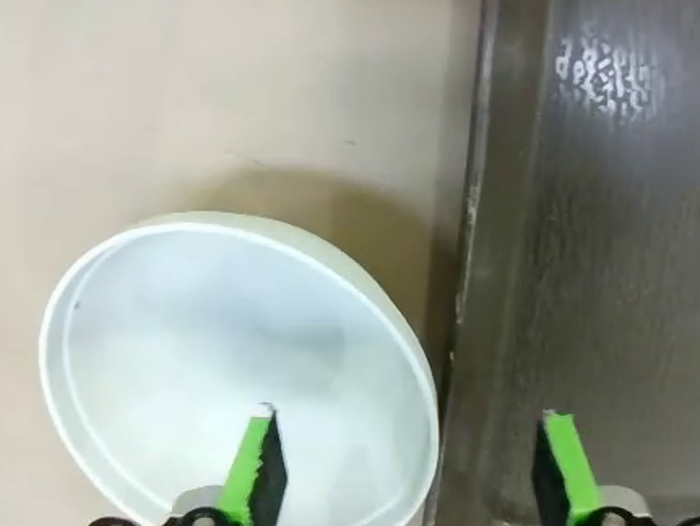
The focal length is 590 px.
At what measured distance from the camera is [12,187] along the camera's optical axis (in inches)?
7.35

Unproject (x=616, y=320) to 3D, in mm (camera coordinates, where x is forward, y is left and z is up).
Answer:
(166, -81, -17)

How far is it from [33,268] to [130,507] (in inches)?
3.65

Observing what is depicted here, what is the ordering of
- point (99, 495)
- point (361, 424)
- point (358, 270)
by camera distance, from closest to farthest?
1. point (358, 270)
2. point (361, 424)
3. point (99, 495)

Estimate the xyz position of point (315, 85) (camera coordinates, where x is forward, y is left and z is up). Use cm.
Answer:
(15.8, 1.0, 4.9)

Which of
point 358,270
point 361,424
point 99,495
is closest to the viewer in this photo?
point 358,270

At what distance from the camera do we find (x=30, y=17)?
163 mm

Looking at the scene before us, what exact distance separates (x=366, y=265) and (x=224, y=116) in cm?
6.1

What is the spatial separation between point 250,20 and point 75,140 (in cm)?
7.1

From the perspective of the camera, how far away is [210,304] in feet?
0.583

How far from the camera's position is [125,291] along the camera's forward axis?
6.60 inches

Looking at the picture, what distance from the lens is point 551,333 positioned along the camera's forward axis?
17.1 cm

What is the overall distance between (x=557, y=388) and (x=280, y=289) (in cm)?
9.3

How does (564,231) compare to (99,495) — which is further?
(99,495)

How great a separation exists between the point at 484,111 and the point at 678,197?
0.201ft

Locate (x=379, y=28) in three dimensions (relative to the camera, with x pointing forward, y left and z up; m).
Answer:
(0.150, -0.007, 0.063)

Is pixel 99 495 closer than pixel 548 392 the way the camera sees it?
No

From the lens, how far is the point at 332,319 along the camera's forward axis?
6.81 inches

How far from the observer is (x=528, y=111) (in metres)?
0.148

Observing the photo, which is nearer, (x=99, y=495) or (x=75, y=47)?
(x=75, y=47)

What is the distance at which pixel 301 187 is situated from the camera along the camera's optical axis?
170 millimetres

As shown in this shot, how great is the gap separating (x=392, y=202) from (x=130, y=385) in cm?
10.2

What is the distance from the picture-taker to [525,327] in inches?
6.76
